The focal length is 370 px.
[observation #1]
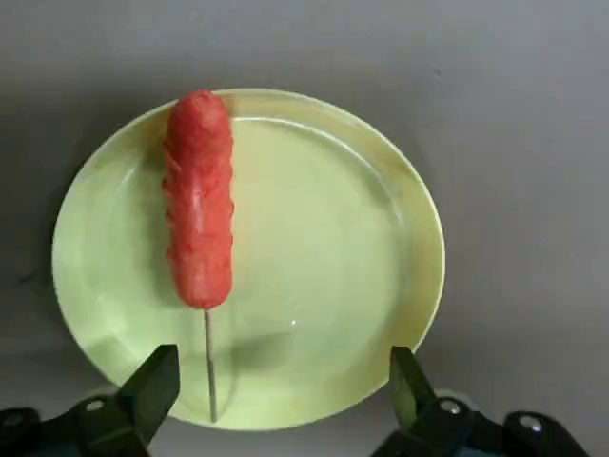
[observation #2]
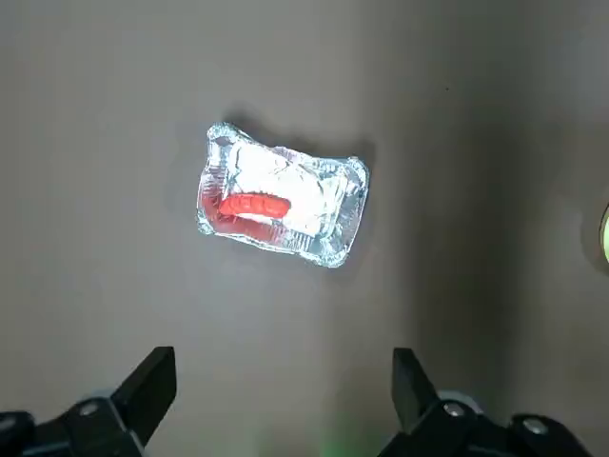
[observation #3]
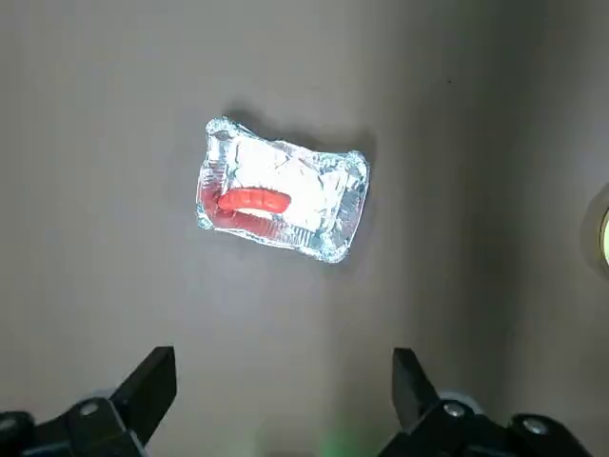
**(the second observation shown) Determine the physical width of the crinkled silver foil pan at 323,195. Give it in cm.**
About 14.3 centimeters.

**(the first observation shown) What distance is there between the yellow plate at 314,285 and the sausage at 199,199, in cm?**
About 8.4 centimeters.

